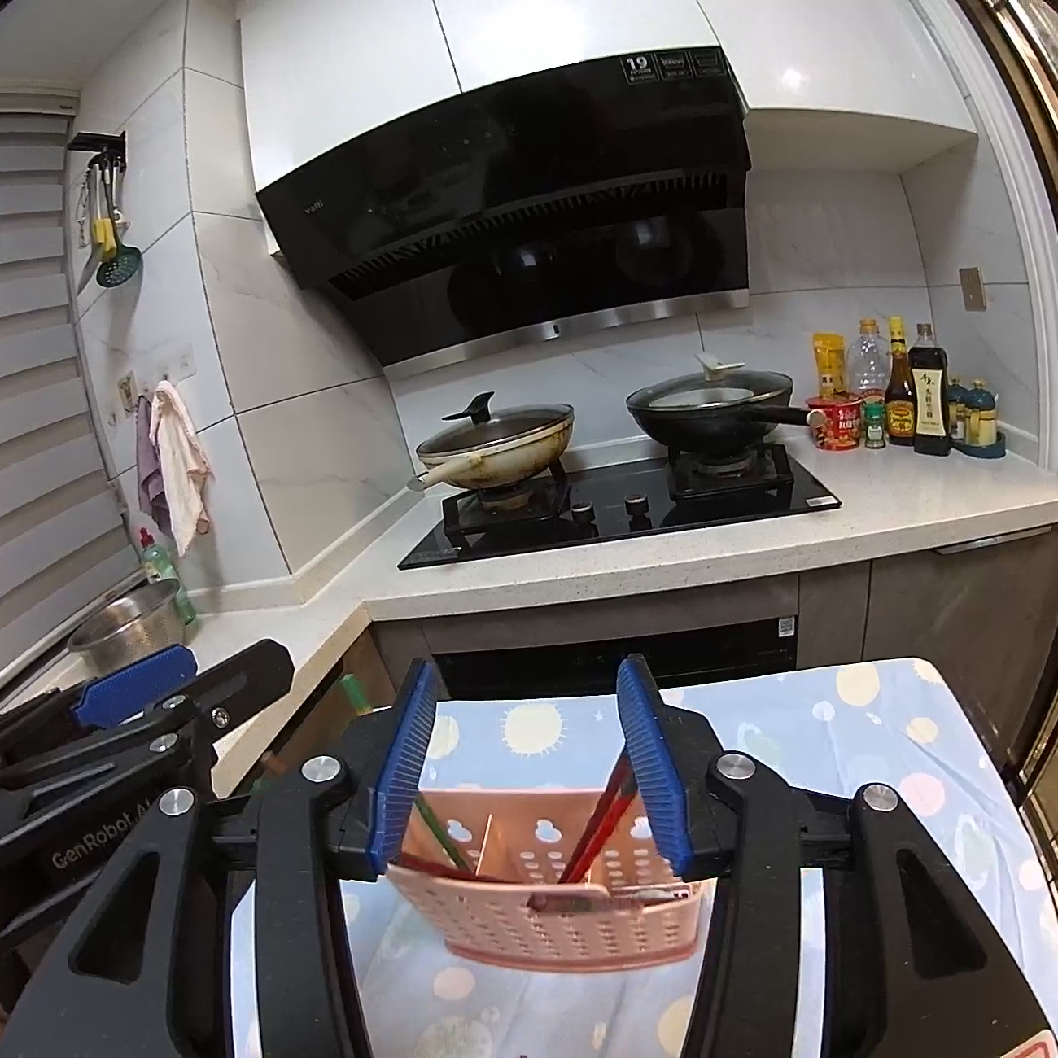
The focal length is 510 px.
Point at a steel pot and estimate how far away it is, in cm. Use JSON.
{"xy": [498, 449], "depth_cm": 86.1}
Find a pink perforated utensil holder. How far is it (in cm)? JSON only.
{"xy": [521, 835], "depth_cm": 28.0}
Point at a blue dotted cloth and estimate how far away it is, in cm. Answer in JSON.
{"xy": [841, 729], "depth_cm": 38.5}
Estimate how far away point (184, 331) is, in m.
0.68
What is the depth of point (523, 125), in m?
0.61
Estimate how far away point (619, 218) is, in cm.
82.7
